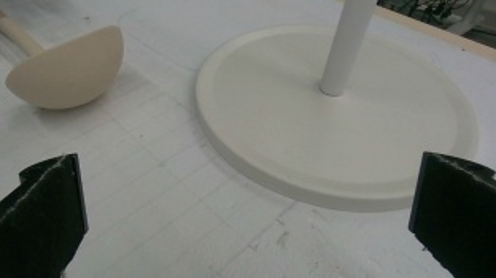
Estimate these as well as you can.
Figure out the length of the white stand @ (325, 148). Measure in millimeters.
Answer:
193 millimetres.
